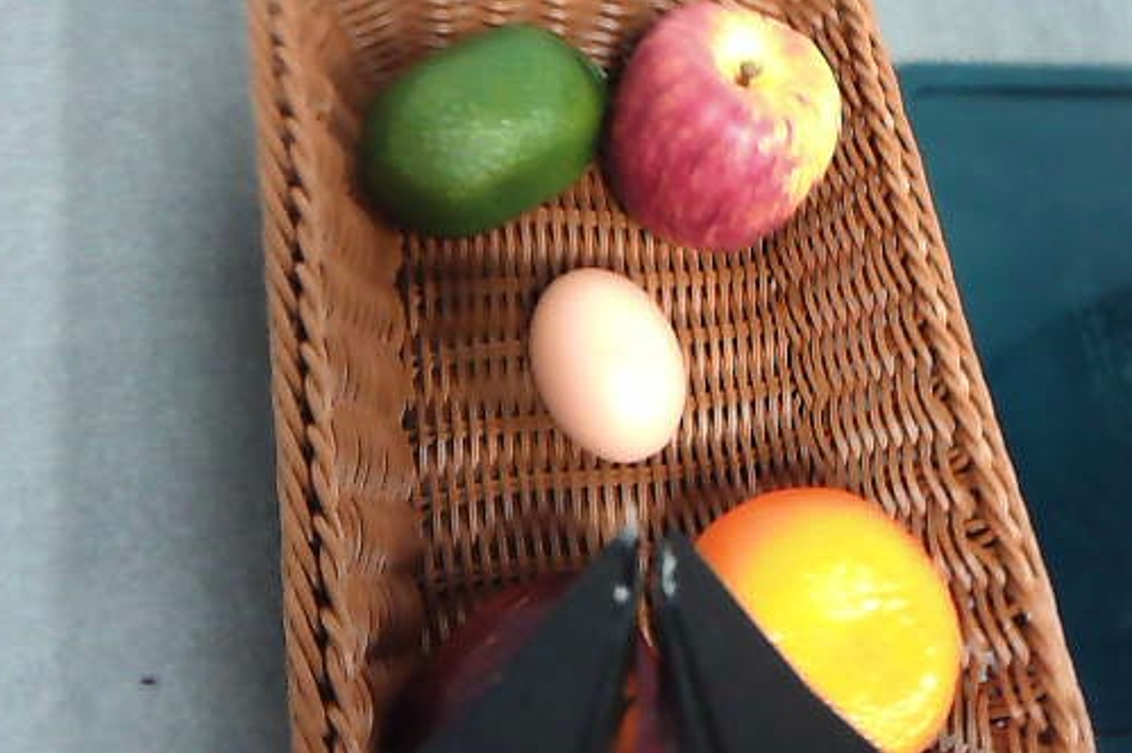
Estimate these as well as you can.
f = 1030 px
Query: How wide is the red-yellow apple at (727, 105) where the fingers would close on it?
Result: roughly 68 mm
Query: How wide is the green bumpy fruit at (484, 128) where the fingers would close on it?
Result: roughly 51 mm
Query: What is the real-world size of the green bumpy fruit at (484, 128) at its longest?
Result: roughly 81 mm
